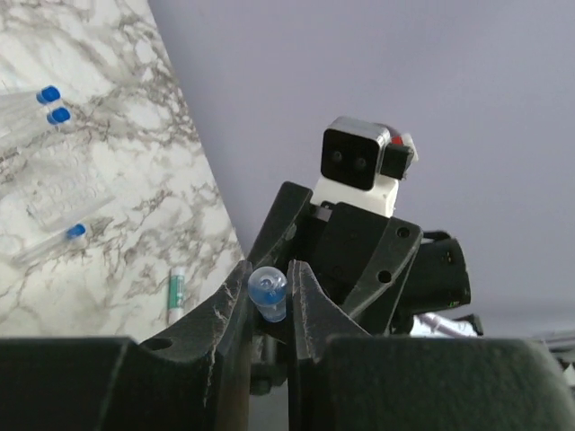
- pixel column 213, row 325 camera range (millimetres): 84
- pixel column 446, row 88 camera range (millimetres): 656
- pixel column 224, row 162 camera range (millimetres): 795
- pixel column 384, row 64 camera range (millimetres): 667
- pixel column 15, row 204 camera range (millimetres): 379
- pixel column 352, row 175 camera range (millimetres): 270
